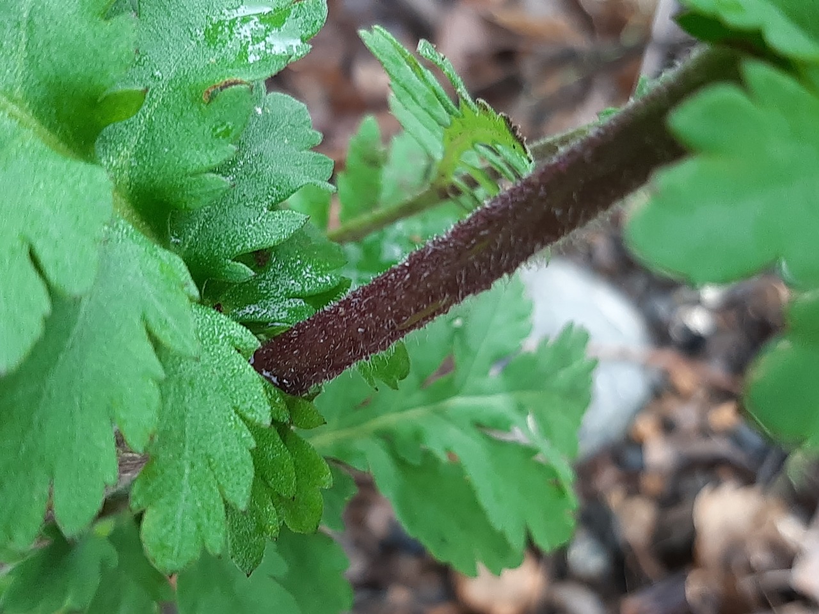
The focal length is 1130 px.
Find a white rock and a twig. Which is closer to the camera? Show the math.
White rock: at (604, 332), depth: about 24.5 cm
Twig: at (493, 234), depth: about 10.3 cm
Compare the depths: 10.3 < 24.5
Closer: twig
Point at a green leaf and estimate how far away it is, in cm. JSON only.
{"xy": [466, 429], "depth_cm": 14.1}
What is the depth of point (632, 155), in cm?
9.7
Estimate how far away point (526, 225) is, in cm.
10.1
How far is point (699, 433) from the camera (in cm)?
23.5
